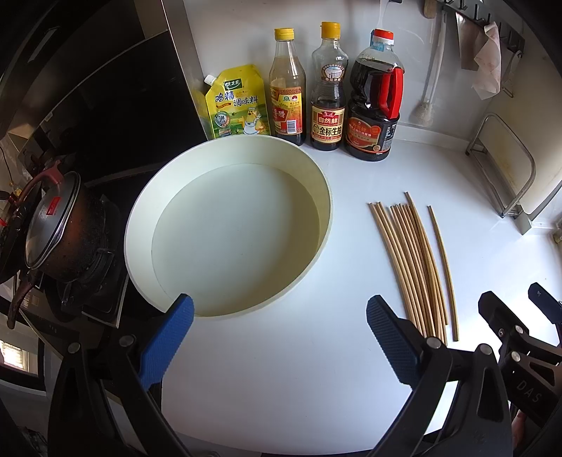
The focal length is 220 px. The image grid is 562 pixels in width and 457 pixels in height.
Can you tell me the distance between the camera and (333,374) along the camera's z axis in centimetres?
21.5

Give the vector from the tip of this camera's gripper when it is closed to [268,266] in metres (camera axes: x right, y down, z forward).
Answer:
(-0.015, 0.005, 0.141)

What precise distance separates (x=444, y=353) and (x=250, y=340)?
232mm

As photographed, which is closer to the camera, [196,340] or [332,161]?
[196,340]

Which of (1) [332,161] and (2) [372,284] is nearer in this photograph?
(2) [372,284]

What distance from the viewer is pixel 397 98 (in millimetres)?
258

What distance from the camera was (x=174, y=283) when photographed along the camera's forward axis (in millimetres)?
267

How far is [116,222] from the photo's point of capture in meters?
0.311

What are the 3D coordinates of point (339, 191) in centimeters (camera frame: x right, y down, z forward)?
(10.1, -7.4, 35.4)

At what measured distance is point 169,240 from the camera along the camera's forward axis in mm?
303

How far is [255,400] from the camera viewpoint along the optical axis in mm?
204

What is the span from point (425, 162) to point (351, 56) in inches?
10.91

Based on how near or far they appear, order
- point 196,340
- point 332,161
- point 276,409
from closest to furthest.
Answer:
point 276,409 < point 196,340 < point 332,161

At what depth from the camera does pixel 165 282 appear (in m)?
0.269

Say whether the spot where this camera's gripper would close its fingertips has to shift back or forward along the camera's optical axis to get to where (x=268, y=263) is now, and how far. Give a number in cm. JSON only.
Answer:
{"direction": "forward", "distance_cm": 14.3}

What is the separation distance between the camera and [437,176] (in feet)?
1.183

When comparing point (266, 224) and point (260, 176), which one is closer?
point (266, 224)

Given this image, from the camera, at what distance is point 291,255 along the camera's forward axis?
277 mm

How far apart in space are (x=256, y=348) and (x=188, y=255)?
15.9cm

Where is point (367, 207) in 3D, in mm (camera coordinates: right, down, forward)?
(144, -45, 333)

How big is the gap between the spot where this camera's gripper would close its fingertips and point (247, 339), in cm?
15.5

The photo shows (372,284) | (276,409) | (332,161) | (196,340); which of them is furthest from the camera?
(332,161)

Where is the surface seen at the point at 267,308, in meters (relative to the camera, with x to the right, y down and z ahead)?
(-0.016, 0.094, 0.265)

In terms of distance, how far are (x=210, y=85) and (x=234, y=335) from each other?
1.471 ft

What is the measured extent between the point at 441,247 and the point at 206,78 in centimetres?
53.4

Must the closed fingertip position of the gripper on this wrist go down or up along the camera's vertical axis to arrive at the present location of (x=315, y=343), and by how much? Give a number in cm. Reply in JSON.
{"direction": "down", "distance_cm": 9.9}

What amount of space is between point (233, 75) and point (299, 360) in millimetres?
497
